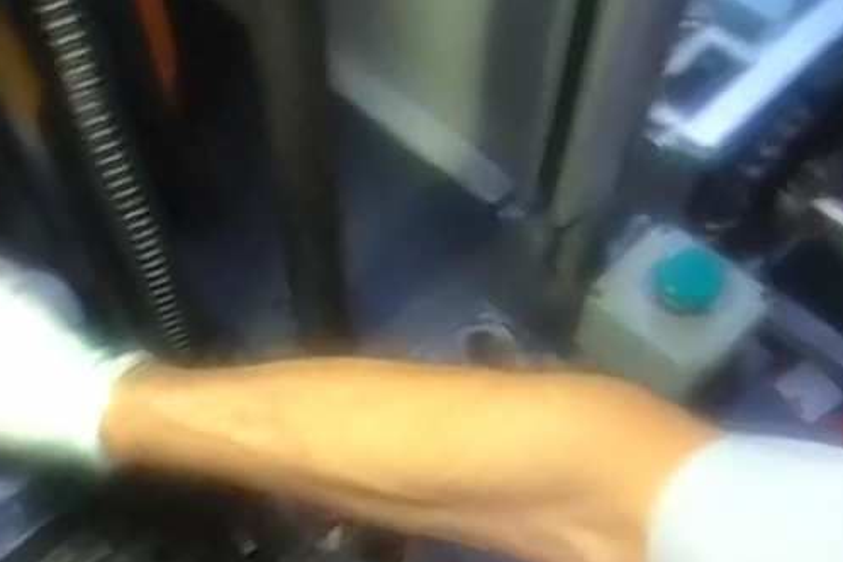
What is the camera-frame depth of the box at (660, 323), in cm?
58.5
